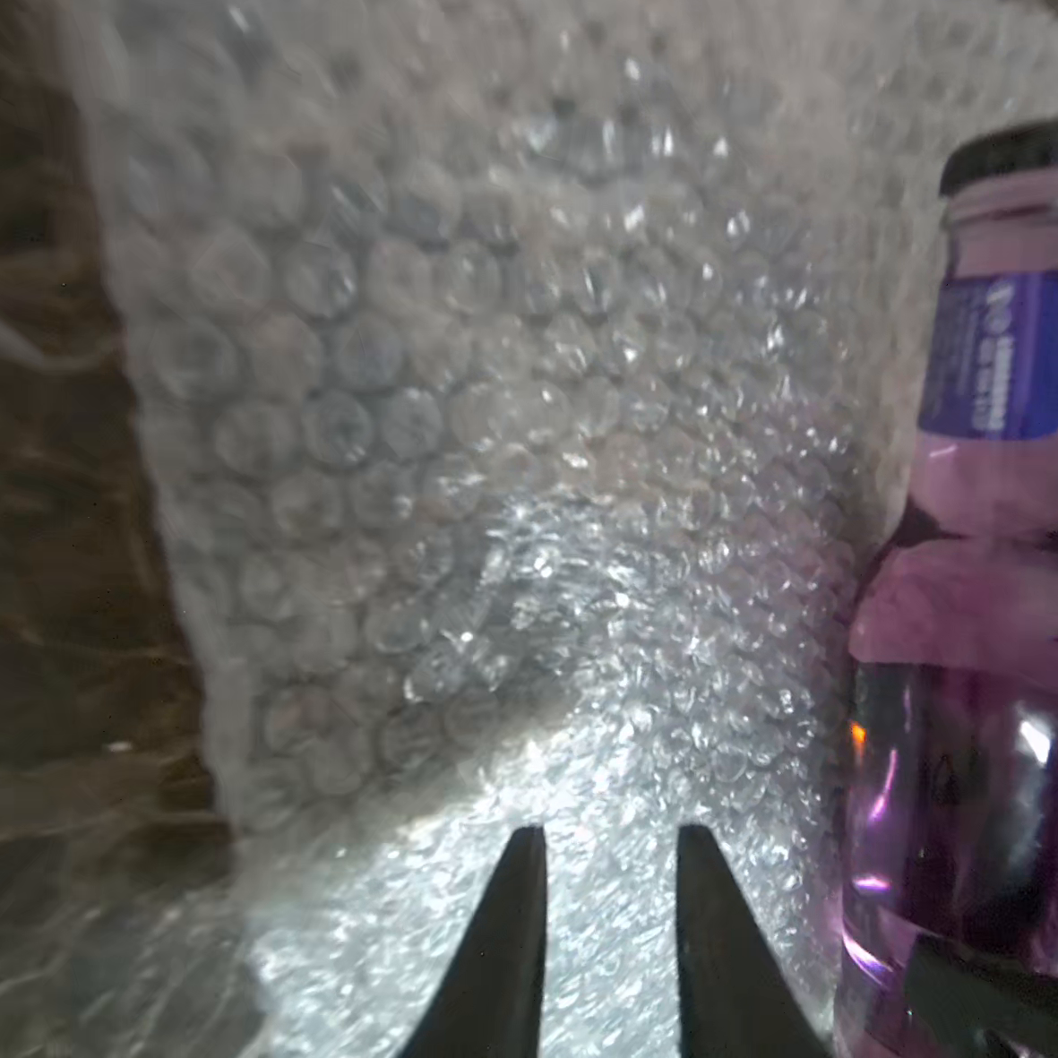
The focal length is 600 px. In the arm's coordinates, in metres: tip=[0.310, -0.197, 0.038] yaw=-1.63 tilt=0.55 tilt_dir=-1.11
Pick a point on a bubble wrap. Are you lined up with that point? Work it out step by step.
Bubble wrap: at (529, 257)
Going straight down, the gripper lands at: (547, 771)
Error right in the picture ≈ -0.002 m
Error up in the picture ≈ 0.087 m
Picture right, in the arm's axes = (cos(yaw), sin(yaw)) = (cos(-1.63), sin(-1.63)) = (-0.059, -0.998)
Picture up, in the arm's axes = (-sin(yaw), cos(yaw)) = (0.998, -0.059)
Move = error right × picture right + error up × picture up = -0.002 × (-0.059, -0.998) + 0.087 × (0.998, -0.059) = (0.087, -0.003) m
Target = tip + move = (0.310, -0.197) + (0.087, -0.003) = (0.397, -0.200) m
Length of the move = √(0.087² + (-0.003)²) = 0.087 m
Lined up (within 0.02 m)? 0.087 ≥ 0.02, so no
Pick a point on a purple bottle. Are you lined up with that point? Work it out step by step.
Purple bottle: at (995, 612)
Going straight down, the gripper lands at: (547, 771)
Error right in the picture ≈ 0.072 m
Error up in the picture ≈ 0.030 m
Picture right, in the arm's axes = (cos(yaw), sin(yaw)) = (cos(-1.63), sin(-1.63)) = (-0.059, -0.998)
Picture up, in the arm's axes = (-sin(yaw), cos(yaw)) = (0.998, -0.059)
Move = error right × picture right + error up × picture up = 0.072 × (-0.059, -0.998) + 0.030 × (0.998, -0.059) = (0.026, -0.074) m
Target = tip + move = (0.310, -0.197) + (0.026, -0.074) = (0.336, -0.271) m
Length of the move = √(0.026² + (-0.074)²) = 0.078 m
Lined up (within 0.02 m)? 0.078 ≥ 0.02, so no
